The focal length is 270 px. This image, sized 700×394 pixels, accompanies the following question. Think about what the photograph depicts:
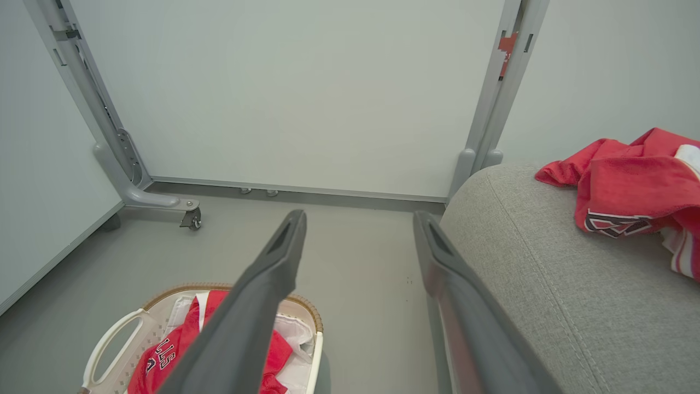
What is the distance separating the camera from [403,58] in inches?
22.77

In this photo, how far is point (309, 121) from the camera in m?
0.682

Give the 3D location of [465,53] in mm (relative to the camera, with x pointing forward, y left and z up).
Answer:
(561, -247, 301)

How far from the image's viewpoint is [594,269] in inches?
9.59

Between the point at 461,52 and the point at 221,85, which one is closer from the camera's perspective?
the point at 461,52

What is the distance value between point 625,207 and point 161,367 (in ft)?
1.990

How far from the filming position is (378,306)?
0.577 metres

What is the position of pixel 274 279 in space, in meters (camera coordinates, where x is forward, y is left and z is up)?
(0.079, 0.022, -0.025)

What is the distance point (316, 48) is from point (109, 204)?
2.182ft

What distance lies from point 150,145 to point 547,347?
3.178 ft

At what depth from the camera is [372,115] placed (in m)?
0.656

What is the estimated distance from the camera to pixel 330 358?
19.39 inches

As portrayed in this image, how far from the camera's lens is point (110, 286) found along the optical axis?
1.989ft

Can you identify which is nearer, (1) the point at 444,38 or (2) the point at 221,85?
(1) the point at 444,38

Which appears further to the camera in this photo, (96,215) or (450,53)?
(96,215)

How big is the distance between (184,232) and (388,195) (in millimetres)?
592

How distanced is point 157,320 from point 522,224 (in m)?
0.554

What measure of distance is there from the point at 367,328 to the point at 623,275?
0.421 m

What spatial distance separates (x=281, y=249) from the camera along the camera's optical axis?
86mm

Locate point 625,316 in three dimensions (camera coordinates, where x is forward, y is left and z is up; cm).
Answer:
(20.5, -22.3, -9.8)

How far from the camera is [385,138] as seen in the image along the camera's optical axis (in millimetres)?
685
